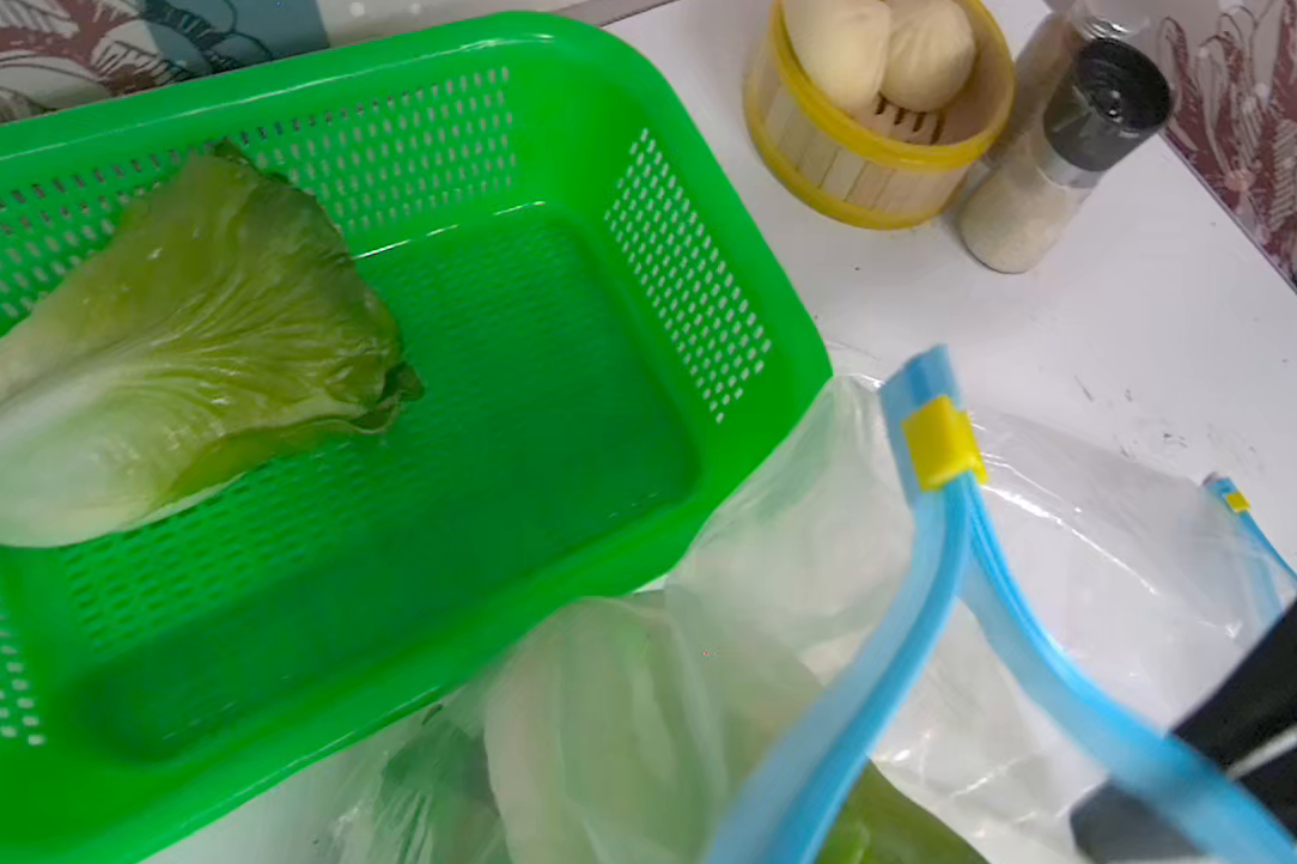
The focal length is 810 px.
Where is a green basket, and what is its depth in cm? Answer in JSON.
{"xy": [28, 712], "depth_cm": 31.5}
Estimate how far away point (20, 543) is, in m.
0.317
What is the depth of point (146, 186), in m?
0.349
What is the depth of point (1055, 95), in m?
0.450
